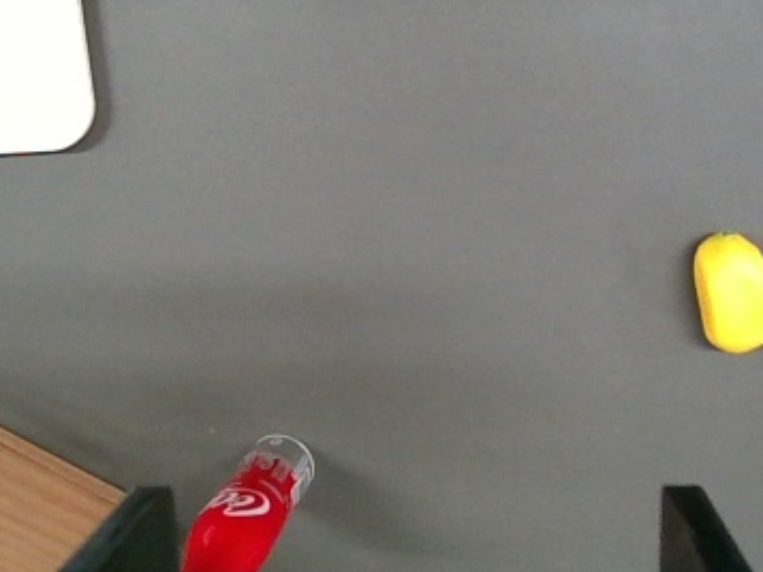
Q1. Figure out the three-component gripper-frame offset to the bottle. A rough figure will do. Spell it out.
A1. thirteen centimetres to the left, nineteen centimetres down, thirty-three centimetres forward

